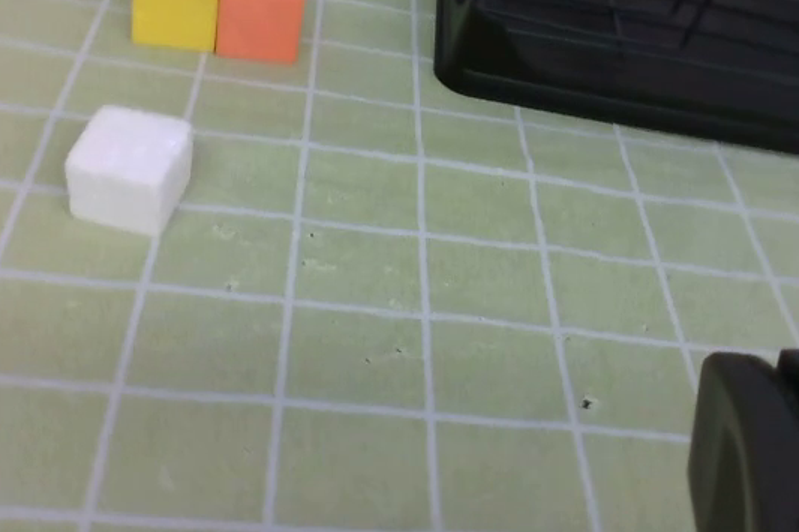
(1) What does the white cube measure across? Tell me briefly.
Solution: 4.4 centimetres, roughly.
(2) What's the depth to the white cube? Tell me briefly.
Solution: Estimated at 31.4 centimetres.
